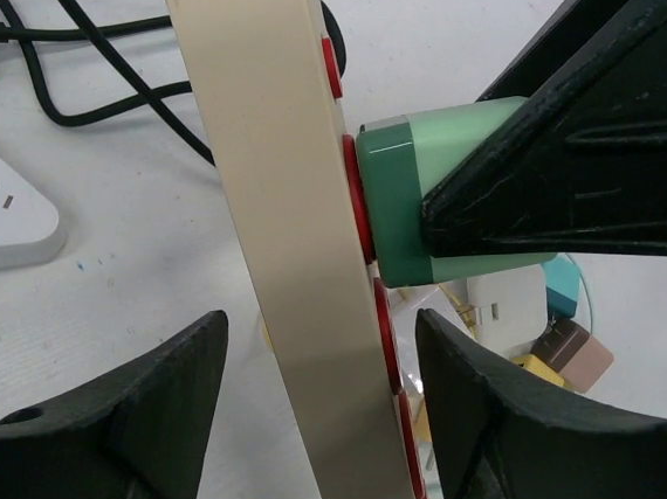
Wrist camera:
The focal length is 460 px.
Which direction of camera yaw, right or left, would bring the white power strip @ <14, 230> closer to the middle of the image?
Answer: Left.
In a left-right flipped copy of this picture, which side would the beige power strip @ <245, 11> be on relative to the white power strip @ <14, 230>, right or left?
Answer: Left.
If you crop this photo from the bottom edge upward, is the white power strip @ <14, 230> the last of the two to be cut away, compared with the beige power strip @ <245, 11>?
Answer: No.
If a lamp at the camera lit two equally pale objects, which would get less light, the beige power strip @ <245, 11> or the white power strip @ <14, 230>?
Answer: The white power strip.
A robot reported the beige power strip @ <245, 11> as the less distant object compared with the white power strip @ <14, 230>. Was that report accurate?
Answer: Yes.
